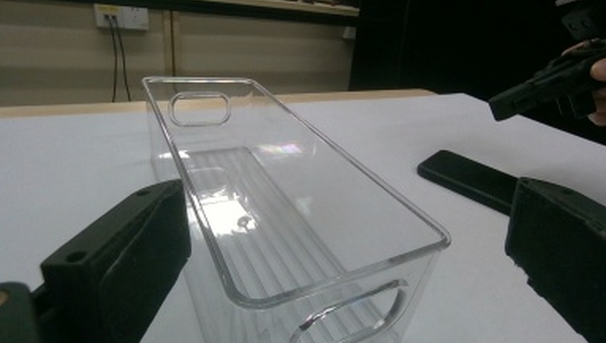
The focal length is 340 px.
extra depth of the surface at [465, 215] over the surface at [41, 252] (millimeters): 93
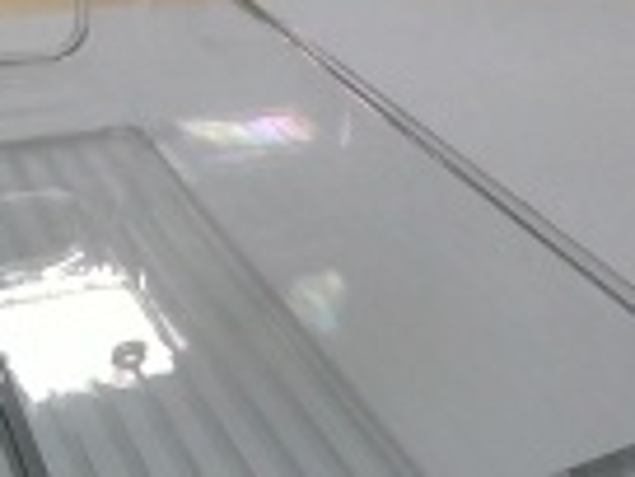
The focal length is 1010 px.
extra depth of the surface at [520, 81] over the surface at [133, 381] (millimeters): 195
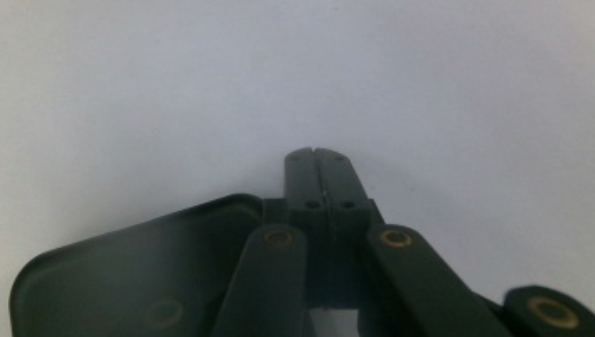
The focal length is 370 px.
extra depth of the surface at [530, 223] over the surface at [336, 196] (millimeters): 35
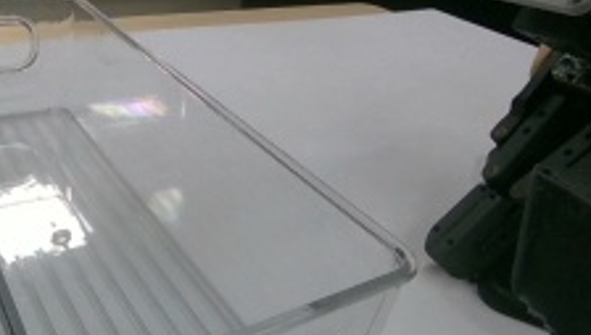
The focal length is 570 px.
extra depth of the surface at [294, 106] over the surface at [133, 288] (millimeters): 193
